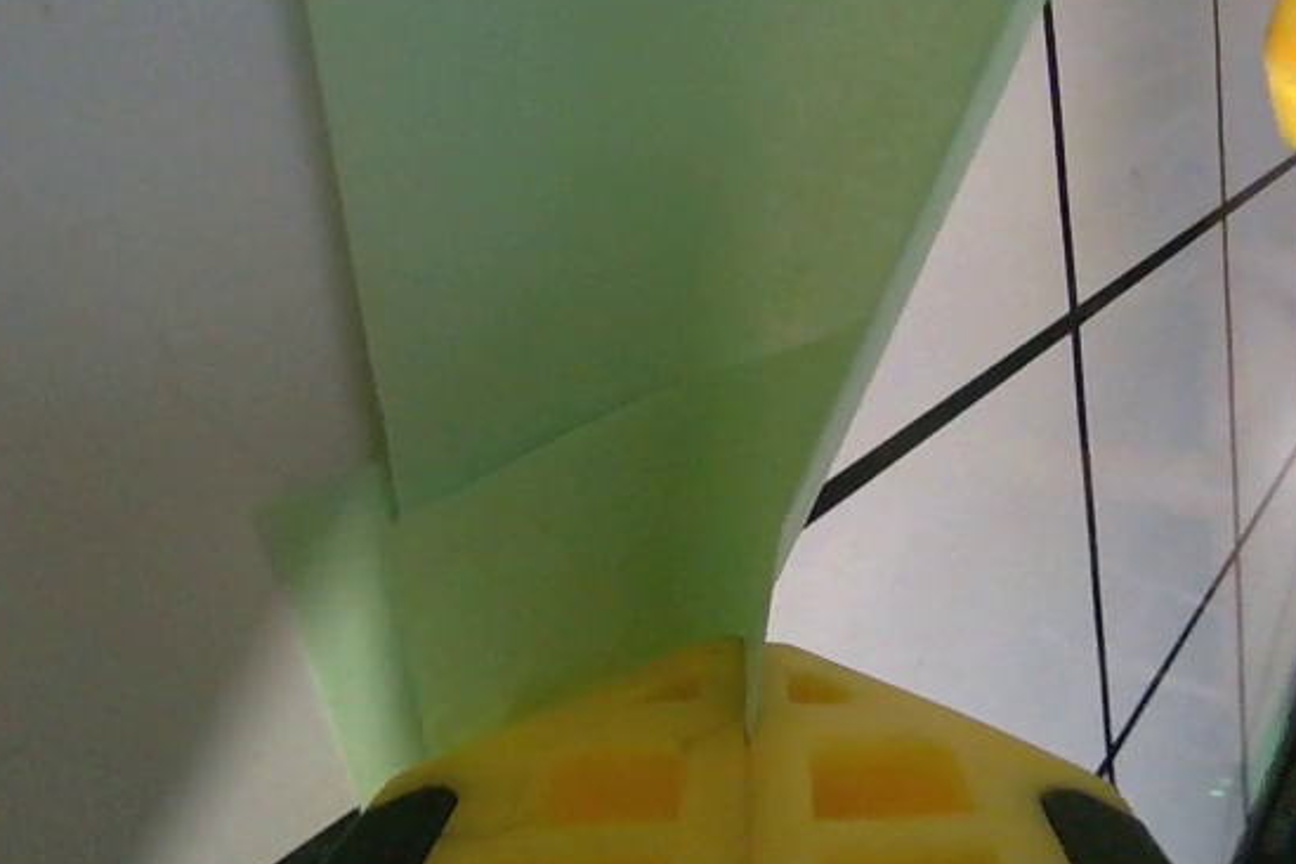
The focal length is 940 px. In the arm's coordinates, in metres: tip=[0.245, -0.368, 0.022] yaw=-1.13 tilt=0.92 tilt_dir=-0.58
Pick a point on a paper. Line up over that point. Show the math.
Paper: pixel (669, 38)
Spot straight below the gripper: (658, 663)
Gap right in the image ~ -0.001 m
Gap up in the image ~ 0.066 m
Image right, in the arm's axes = (cos(yaw), sin(yaw)) = (cos(-1.13), sin(-1.13)) = (0.427, -0.904)
Image up, in the arm's axes = (-sin(yaw), cos(yaw)) = (0.904, 0.427)
Move = gap right * image right + gap up * image up = -0.001 * (0.427, -0.904) + 0.066 * (0.904, 0.427) = (0.059, 0.029) m
Goal = tip + move = (0.245, -0.368) + (0.059, 0.029) = (0.304, -0.339) m
Length of the move = sqrt(0.059**2 + 0.029**2) = 0.066 m
Lined up before moving (within 0.02 m)? 0.066 >= 0.02, so no
